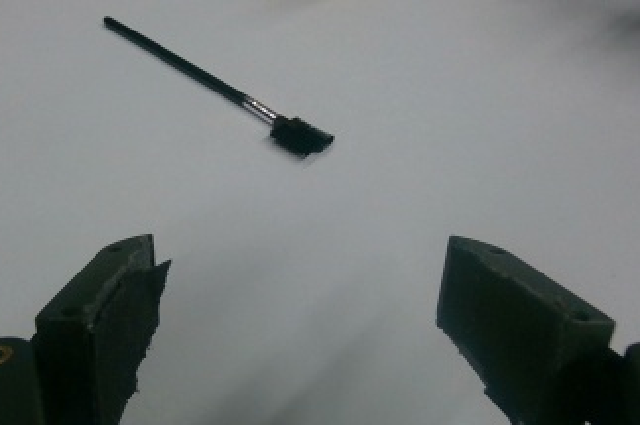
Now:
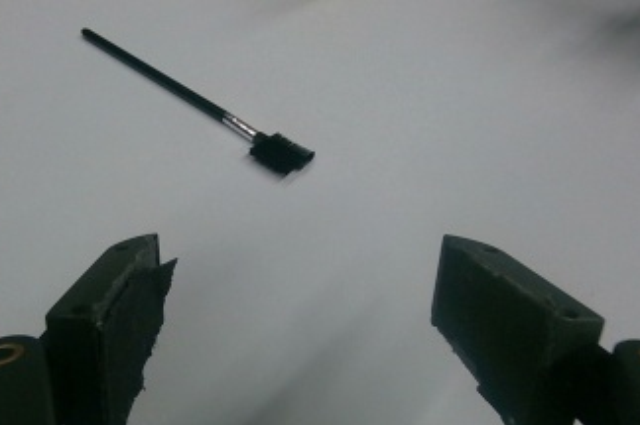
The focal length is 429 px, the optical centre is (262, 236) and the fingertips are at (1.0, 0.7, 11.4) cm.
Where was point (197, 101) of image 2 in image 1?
[217, 85]
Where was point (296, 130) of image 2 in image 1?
[315, 115]
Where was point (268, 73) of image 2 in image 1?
[287, 61]
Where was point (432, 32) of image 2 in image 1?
[443, 29]
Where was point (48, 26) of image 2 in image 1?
[70, 16]
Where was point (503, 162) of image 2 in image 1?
[511, 158]
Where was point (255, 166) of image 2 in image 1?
[274, 149]
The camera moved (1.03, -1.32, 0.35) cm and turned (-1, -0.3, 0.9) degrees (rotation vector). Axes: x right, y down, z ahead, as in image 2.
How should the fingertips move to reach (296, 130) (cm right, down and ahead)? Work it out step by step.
Same point in image 1: (315, 115)
Lens distortion: small
With the camera's turn undone = (315, 115) rotated by (1, 0.3, -0.9) degrees = (316, 106)
Disparity in y = 106 - 130 = -24 px
Pixels from centre = 106 - 236 = -130 px
Depth = (focal length * move down - pixels from centre * move ahead) / disparity = (429 * (-1.32) - (-130) * 0.35) / (-24) = (-566.28 - (-45.5)) / (-24) = -520.78 / (-24) = 21.7 cm
Right of the camera = (x - centre x) * depth / focal length = (296 - 262) * 21.7 / 429 = 1.7 cm
Down from the camera = (y - centre y) * depth / focal length = (130 - 236) * 21.7 / 429 = -5.4 cm
Offset = (right, down, depth) - fingertips = (1.7, -5.4, 21.7) - (1.0, 0.7, 11.4) = (0.7, -6.1, 10.3) cm
Between the fingers? no
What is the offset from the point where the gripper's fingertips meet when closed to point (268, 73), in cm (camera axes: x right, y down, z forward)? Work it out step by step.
Same point in image 1: (287, 61)
Lens distortion: small
With the camera's turn undone = (287, 61) rotated by (1, 0.3, -0.9) degrees = (287, 52)
Disparity in y = 52 - 73 = -21 px
Pixels from centre = 52 - 236 = -184 px
Depth = (focal length * move down - pixels from centre * move ahead) / disparity = (429 * (-1.32) - (-184) * 0.35) / (-21) = (-566.28 - (-64.4)) / (-21) = -501.88 / (-21) = 23.9 cm
Right of the camera = (x - centre x) * depth / focal length = (268 - 262) * 23.9 / 429 = 0.3 cm
Down from the camera = (y - centre y) * depth / focal length = (73 - 236) * 23.9 / 429 = -9.1 cm
Offset = (right, down, depth) - fingertips = (0.3, -9.1, 23.9) - (1.0, 0.7, 11.4) = (-0.7, -9.8, 12.5) cm
Between the fingers? no
